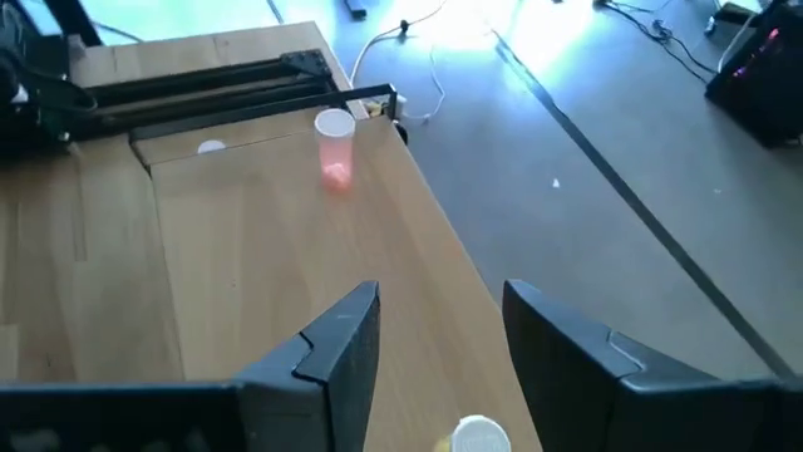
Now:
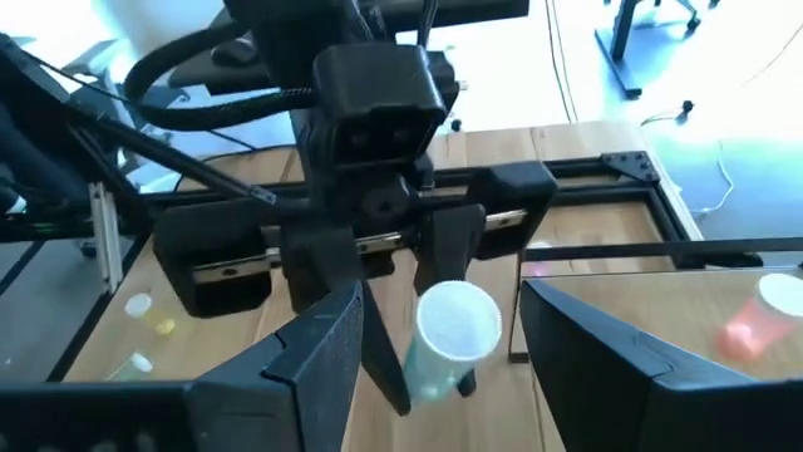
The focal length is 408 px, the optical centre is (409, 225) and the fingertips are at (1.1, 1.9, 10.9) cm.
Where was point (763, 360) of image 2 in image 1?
[354, 186]
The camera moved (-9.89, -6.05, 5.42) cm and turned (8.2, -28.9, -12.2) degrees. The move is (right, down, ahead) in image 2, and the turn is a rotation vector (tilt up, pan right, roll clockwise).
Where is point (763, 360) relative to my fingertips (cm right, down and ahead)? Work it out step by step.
Match in image 1: (354, 186)
Lens distortion: small
Without the rotation = (354, 186) rotated by (-8.2, 28.9, 12.2) degrees = (570, 257)
Shift in x = 570 - 763 = -193 px
Pixels from centre = 570 - 409 = 161 px
Depth = (focal length * move right - pixels from centre * move ahead) / shift = (408 * (-9.89) - 161 * 5.42) / (-193) = (-4035.12 - 872.62) / (-193) = -4907.74 / (-193) = 25.4 cm
Right of the camera ~ 22.3 cm
Down from the camera ~ 8.6 cm
Offset = (right, down, depth) - fingertips = (22.3, 8.6, 25.4) - (1.1, 1.9, 10.9) = (21.2, 6.7, 14.5) cm
Between the fingers? no
